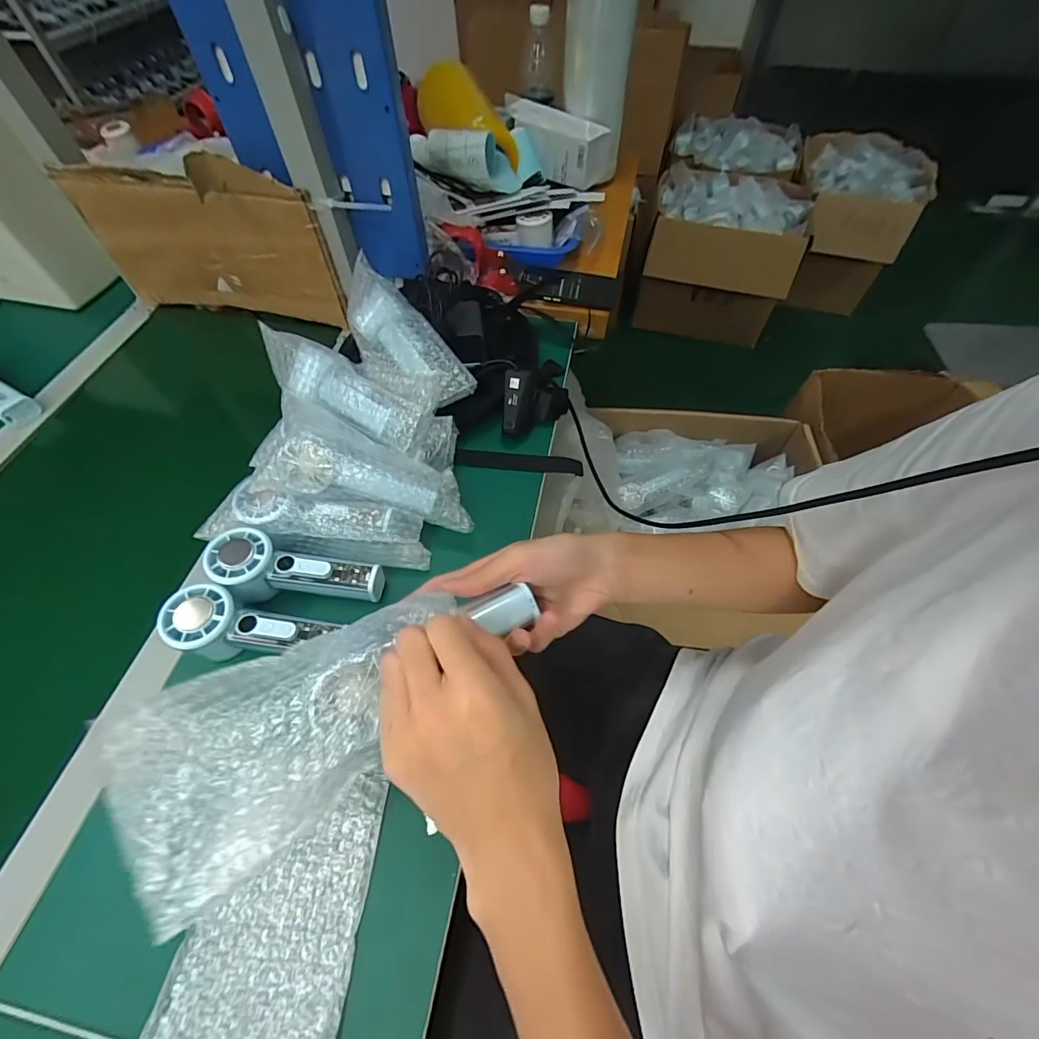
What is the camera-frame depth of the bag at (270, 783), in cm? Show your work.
Opposite edges: (124, 858), (453, 599)
Real size across the line of sight ≈ 24.4 cm
Apparent size = √((453 - 124)² + (858 - 599)²) = 419 px
Focal length ≈ 450 px
Distance from the camera = focal length × real size / apparent size = 450 × 24.4 / 419 = 26.2 cm
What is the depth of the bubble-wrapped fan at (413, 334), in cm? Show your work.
Opposite edges: (354, 265), (472, 394)
Real size across the line of sight ≈ 20.1 cm
Apparent size = √((472 - 354)² + (394 - 265)²) = 175 px
Distance from the camera = focal length × real size / apparent size = 450 × 20.1 / 175 = 51.7 cm
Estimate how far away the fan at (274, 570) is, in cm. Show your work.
Opposite edges: (204, 549), (379, 601)
Real size across the line of sight ≈ 17.7 cm
Apparent size = √((379 - 204)² + (601 - 549)²) = 183 px
Distance from the camera = focal length × real size / apparent size = 450 × 17.7 / 183 = 43.5 cm
